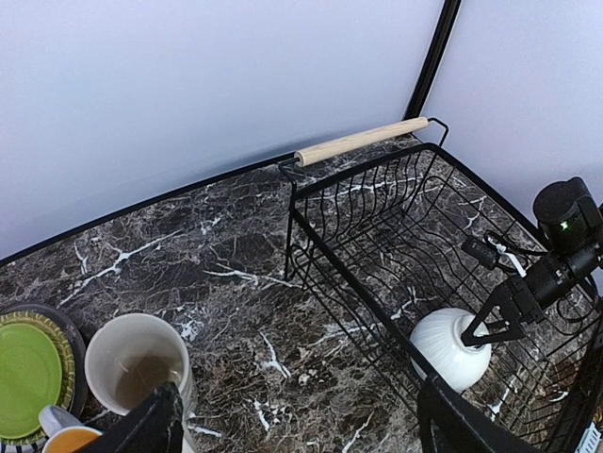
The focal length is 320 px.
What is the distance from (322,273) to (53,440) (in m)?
0.395

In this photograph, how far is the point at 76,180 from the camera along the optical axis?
434 mm

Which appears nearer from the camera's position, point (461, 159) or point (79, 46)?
point (79, 46)

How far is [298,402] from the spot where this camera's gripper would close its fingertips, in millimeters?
301

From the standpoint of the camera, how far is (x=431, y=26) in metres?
0.653

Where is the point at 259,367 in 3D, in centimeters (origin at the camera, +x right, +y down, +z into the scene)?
(-4.2, 17.3, 37.4)

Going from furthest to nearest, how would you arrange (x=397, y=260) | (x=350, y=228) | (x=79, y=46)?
1. (x=350, y=228)
2. (x=397, y=260)
3. (x=79, y=46)

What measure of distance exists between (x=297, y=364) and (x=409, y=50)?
0.725 metres

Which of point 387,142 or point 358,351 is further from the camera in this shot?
point 387,142

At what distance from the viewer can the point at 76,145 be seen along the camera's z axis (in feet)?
1.305

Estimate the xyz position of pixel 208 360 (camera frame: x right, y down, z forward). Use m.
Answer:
(-0.105, 0.164, 0.370)

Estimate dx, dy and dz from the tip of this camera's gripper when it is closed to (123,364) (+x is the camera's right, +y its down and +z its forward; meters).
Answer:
(-0.173, 0.084, 0.182)

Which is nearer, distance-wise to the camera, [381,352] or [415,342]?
[415,342]

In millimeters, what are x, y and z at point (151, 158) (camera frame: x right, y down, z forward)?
(-240, -117, 501)

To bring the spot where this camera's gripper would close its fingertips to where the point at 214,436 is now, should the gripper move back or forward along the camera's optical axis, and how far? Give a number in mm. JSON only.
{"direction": "forward", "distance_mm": 215}

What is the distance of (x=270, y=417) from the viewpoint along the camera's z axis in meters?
0.333

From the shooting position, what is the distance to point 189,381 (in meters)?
0.246

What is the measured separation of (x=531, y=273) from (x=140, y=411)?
39.4 cm

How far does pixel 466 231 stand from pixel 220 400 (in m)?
0.541

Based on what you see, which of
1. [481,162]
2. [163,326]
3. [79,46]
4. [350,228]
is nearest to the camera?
[163,326]

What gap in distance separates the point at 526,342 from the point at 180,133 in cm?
69.0

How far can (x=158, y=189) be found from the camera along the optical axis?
555 millimetres

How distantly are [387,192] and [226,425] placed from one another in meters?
0.505

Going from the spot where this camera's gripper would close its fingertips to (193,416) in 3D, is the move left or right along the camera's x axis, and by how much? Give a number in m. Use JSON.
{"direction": "left", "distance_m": 0.118}

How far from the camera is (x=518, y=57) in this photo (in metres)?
0.538

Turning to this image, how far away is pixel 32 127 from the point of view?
33.2 cm

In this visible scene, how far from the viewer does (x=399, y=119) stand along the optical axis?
2.839ft
